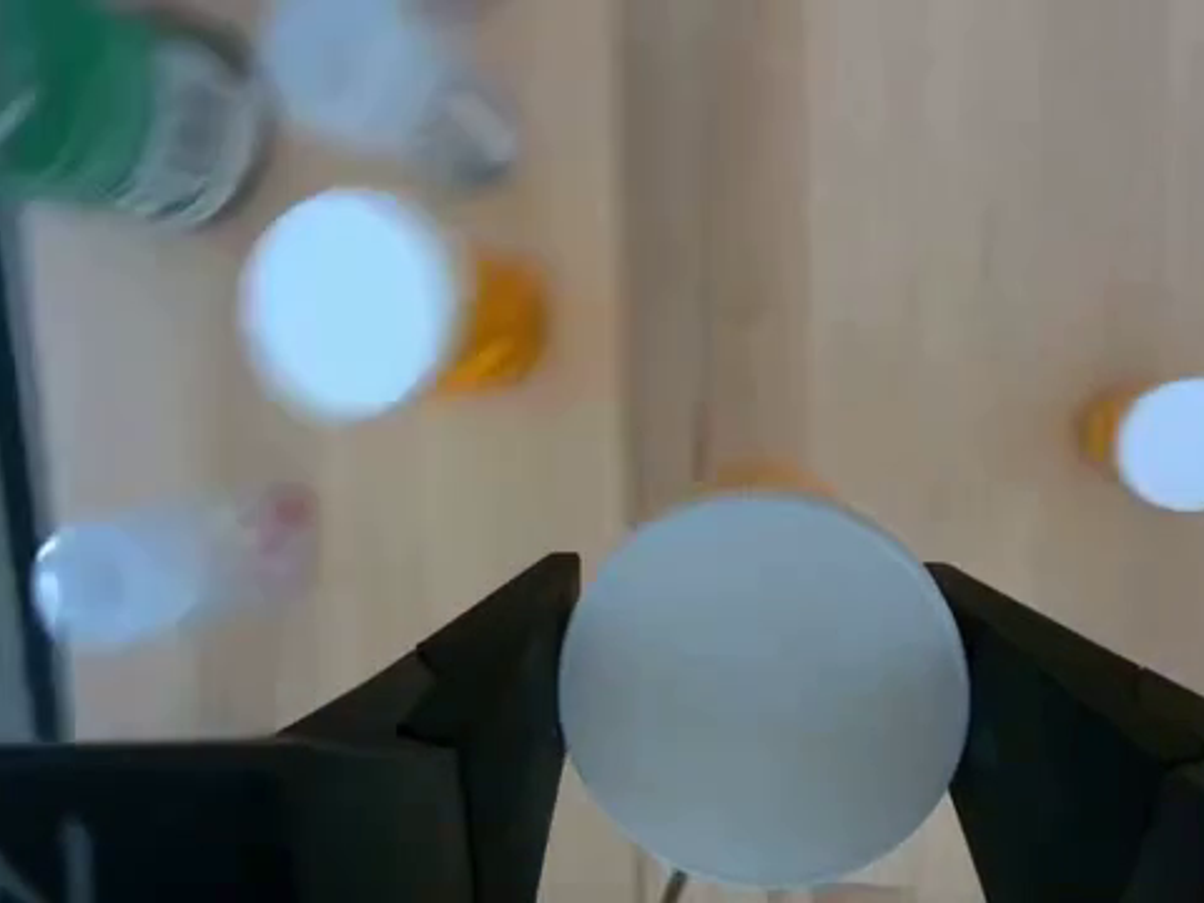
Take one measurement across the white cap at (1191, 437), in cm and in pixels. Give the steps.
Actual span ~ 4.2 cm
Edges: (1191, 380), (1191, 510)
Apparent span = 510 - 380 = 130 px
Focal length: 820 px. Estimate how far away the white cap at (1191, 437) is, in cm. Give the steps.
Depth = focal length * actual span / apparent span = 820 * 4.2 / 130 = 26.5 cm
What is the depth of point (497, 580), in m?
0.233
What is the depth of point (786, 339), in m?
0.348
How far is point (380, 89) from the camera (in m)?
0.172
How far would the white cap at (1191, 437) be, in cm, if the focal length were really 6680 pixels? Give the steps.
Depth = focal length * actual span / apparent span = 6680 * 4.2 / 130 = 215.8 cm
